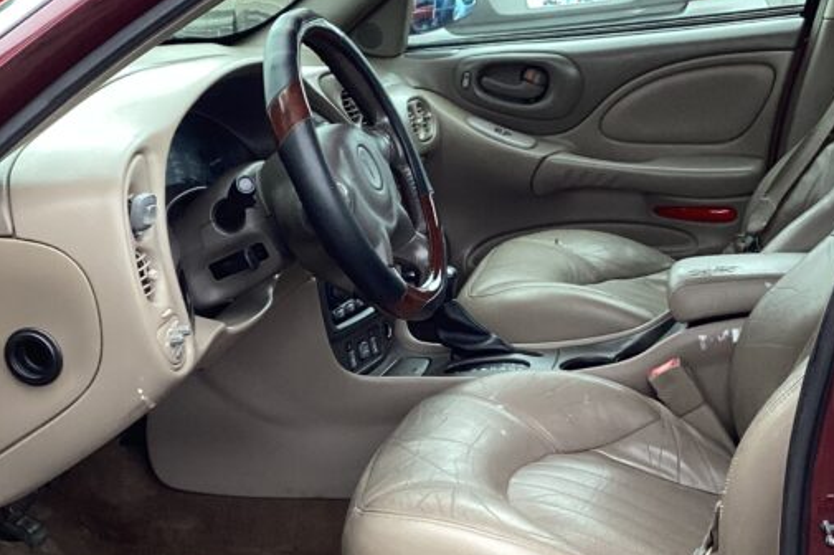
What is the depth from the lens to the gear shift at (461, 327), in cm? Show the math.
Edges: (448, 269), (518, 364)
Physical size across the view ≈ 17.6 cm
Size in pixels = √((518 − 448)² + (364 − 269)²) = 118 px
Focal length ≈ 1510 px
Distance from the camera = focal length × physical size ÷ size in pixels = 1510 × 17.6 ÷ 118 = 225.2 cm
